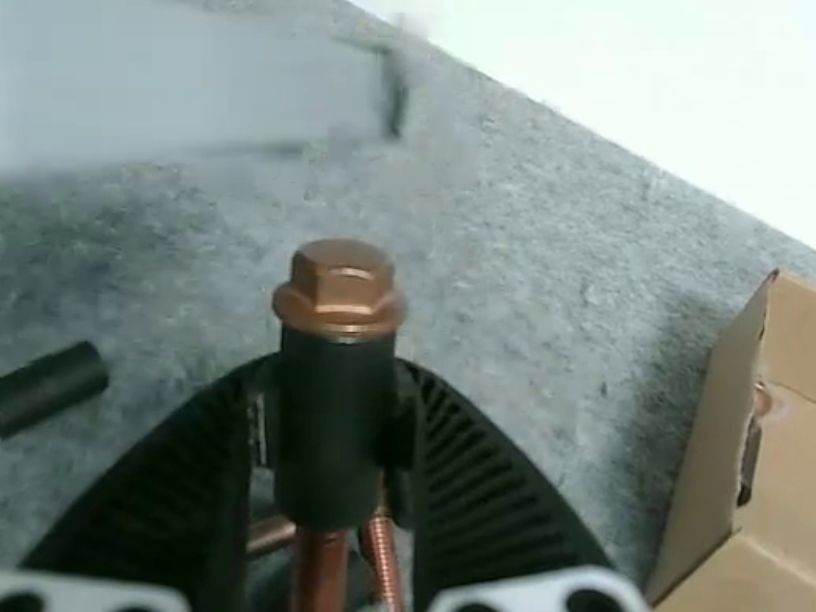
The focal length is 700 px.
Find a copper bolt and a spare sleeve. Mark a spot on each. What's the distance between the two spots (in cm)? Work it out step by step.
Copper bolt: pixel (342, 290), depth: about 11.2 cm
Spare sleeve: pixel (43, 388), depth: about 22.0 cm
Difference in the image plane: about 10.5 cm
Depth difference = 22.0 - 11.2 = 10.8 cm
Distance = sqrt(difference in the image plane^2 + depth difference^2) = sqrt(10.5^2 + 10.8^2) = 15.1 cm
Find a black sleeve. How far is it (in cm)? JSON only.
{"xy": [329, 451], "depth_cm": 11.8}
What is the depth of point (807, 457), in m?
0.29
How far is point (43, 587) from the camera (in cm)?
7.0
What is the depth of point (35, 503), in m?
0.20
